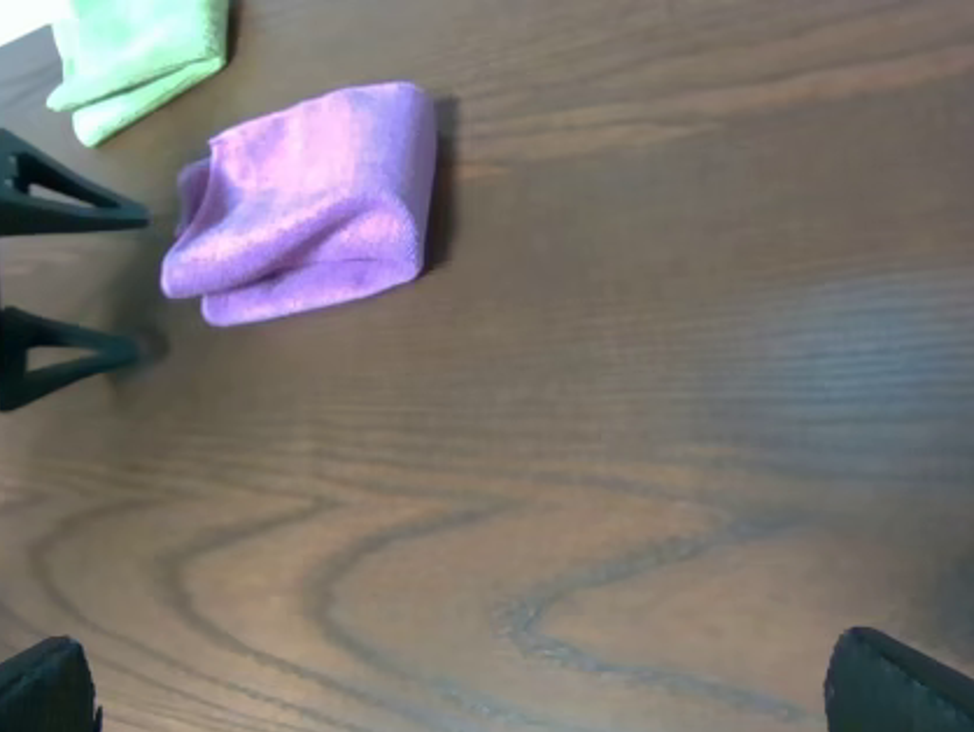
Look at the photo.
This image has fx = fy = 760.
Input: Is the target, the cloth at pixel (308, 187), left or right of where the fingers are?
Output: left
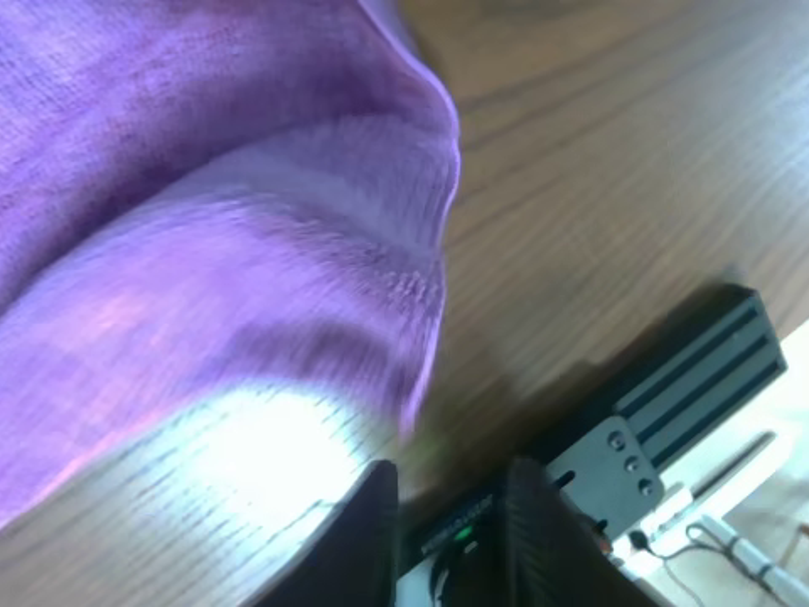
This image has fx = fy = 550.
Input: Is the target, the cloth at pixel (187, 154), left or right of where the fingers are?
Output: left
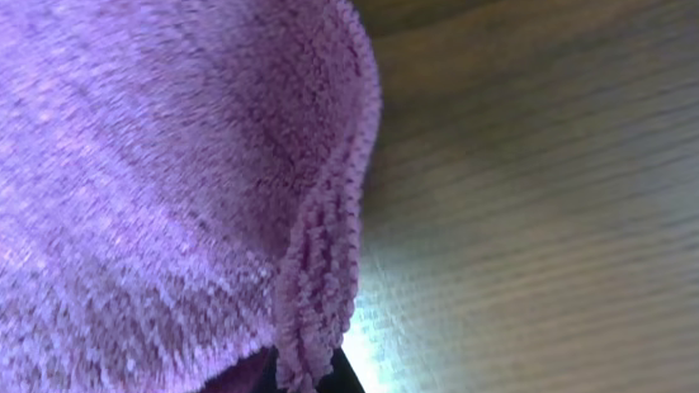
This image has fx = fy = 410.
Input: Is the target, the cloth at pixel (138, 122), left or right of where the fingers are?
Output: left
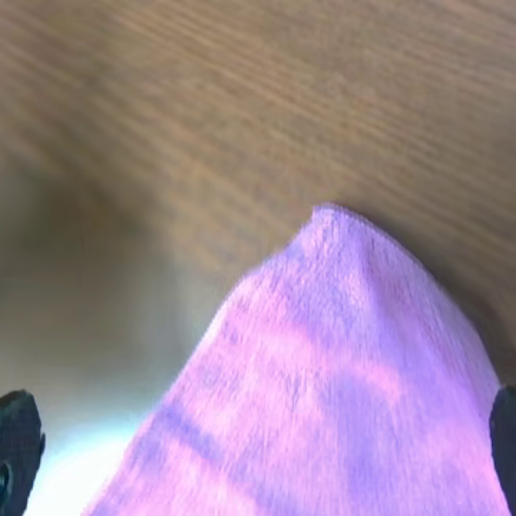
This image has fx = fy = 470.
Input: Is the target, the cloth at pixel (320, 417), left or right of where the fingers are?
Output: right
